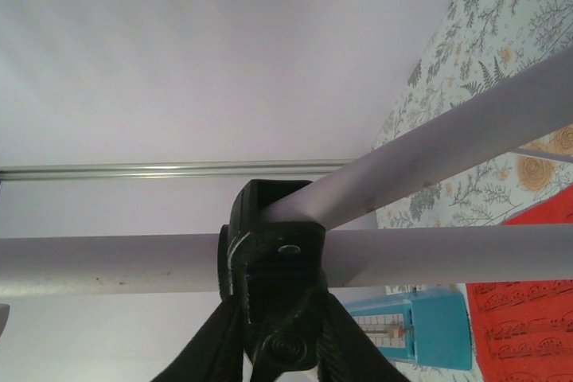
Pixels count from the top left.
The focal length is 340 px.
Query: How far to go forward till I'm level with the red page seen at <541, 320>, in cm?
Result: 15.9 cm from the fingertips.
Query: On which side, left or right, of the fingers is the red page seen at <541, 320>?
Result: Right, that's it.
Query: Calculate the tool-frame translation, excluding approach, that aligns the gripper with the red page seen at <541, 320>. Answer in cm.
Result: It's 23.0 cm to the right and 16.0 cm down in the gripper's frame.
